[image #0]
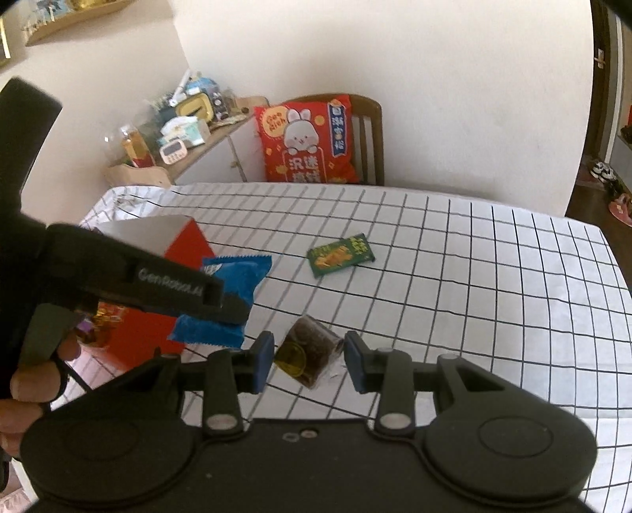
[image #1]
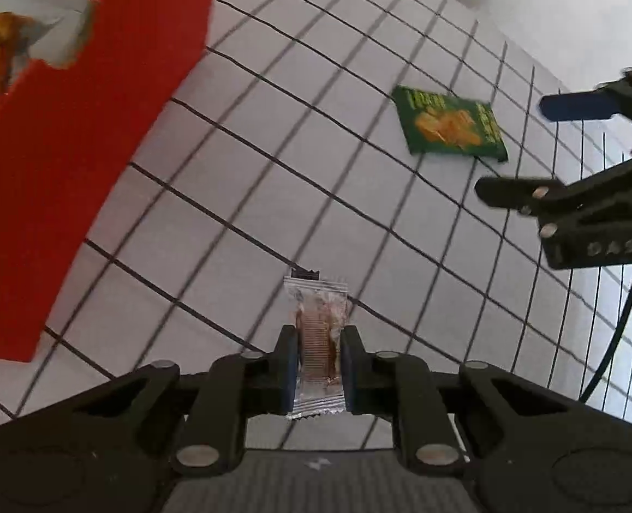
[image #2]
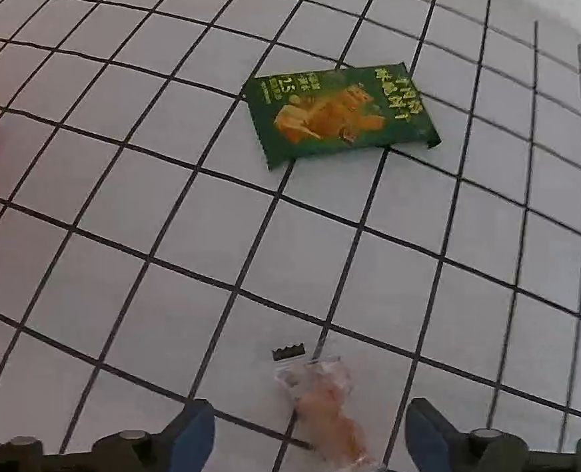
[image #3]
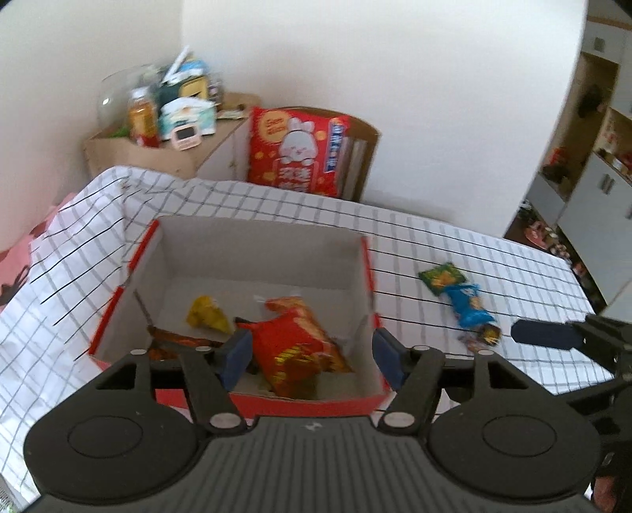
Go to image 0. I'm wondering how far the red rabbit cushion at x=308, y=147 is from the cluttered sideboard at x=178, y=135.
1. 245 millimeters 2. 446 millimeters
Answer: 2
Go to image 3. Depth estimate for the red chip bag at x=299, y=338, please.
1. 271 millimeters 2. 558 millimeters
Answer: 1
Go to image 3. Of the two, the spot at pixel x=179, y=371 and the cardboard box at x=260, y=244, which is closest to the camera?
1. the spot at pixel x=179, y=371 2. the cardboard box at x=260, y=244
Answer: 1
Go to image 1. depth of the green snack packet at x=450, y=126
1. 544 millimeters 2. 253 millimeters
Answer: 2
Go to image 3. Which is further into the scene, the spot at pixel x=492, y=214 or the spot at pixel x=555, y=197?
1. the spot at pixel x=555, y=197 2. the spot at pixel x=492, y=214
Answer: 1
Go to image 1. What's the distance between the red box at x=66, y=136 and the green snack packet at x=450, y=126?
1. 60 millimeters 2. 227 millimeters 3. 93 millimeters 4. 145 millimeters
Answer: 2
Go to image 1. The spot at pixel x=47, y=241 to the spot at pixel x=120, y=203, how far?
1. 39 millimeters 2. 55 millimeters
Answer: 2
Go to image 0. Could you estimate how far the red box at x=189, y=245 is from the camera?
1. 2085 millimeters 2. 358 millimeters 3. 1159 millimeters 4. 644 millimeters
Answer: 2
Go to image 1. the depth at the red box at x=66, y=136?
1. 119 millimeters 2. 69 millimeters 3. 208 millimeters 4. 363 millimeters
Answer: 1
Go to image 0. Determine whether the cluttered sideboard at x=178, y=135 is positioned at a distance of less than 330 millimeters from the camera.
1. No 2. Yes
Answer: 1
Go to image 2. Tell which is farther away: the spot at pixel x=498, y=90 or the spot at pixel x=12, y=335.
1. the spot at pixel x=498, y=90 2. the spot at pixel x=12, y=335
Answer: 1
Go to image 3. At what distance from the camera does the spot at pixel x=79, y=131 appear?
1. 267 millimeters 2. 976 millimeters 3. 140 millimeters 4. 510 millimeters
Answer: 4
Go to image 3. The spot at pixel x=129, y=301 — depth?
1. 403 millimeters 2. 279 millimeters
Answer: 2
